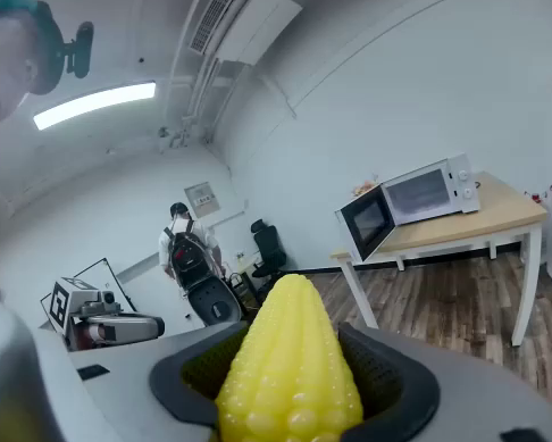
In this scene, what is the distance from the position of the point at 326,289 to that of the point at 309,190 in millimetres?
1253

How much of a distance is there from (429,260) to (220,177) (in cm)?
332.3

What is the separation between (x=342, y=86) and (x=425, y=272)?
1947 millimetres

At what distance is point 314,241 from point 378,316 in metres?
1.327

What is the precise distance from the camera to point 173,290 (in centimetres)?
222.7

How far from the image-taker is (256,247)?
310.8cm

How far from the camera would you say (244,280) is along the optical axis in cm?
208.7

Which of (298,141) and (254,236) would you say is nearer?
(298,141)

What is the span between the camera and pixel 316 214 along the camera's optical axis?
2.131 m

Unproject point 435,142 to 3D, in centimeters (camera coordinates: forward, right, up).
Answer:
(101.3, 126.8, 67.9)

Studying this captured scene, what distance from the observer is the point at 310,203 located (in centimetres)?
213.4

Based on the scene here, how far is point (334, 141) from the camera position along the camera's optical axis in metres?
1.651

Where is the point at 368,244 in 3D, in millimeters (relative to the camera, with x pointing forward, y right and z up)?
(659, 391, -96)

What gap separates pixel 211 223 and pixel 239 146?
4.377ft

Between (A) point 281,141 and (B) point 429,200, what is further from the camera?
(A) point 281,141

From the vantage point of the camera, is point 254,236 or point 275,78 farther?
point 254,236

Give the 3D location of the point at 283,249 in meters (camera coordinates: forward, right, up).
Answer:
(2.852, 0.121, -0.477)

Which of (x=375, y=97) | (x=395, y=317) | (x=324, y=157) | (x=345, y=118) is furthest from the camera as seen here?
(x=324, y=157)

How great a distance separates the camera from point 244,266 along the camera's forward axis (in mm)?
1975

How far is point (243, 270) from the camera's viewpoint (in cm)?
185.3

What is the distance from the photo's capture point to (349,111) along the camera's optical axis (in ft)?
4.713

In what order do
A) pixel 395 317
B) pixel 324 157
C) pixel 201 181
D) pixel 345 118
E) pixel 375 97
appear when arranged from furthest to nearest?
pixel 201 181 > pixel 324 157 > pixel 345 118 > pixel 375 97 > pixel 395 317

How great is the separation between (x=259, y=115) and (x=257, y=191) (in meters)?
1.133
